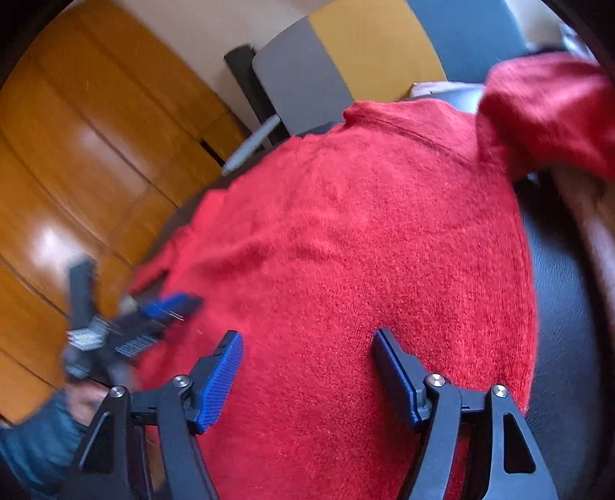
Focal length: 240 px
Q: Give the depth of the spot at (160, 281) relative to the camera.
A: 20.1 in
Q: distance camera the spot at (141, 102)
A: 31.6 in
Q: Could you tell me how far apart the spot at (186, 250) and the spot at (160, 281) really are?
A: 6.8 in
Q: I want to know how far the spot at (307, 71) is from the camera.
A: 29.1 in
Q: Of the spot at (259, 118) and the spot at (311, 109), which has the smaller depth?
A: the spot at (311, 109)
